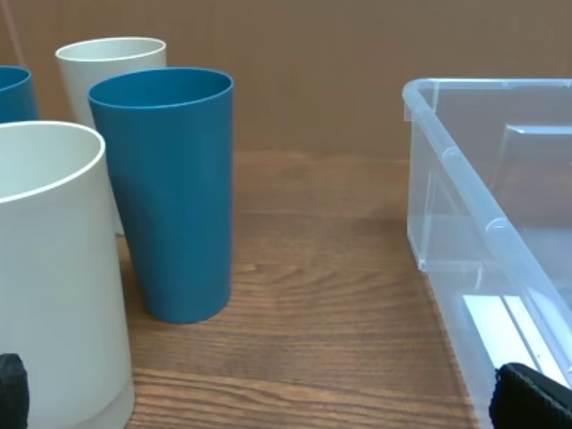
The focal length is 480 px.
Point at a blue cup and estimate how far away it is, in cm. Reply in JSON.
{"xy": [164, 107], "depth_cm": 25.5}
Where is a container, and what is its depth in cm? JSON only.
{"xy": [569, 175], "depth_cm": 41.1}
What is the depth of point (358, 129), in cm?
59.8
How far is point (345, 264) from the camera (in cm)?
40.5
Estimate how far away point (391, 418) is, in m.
0.28
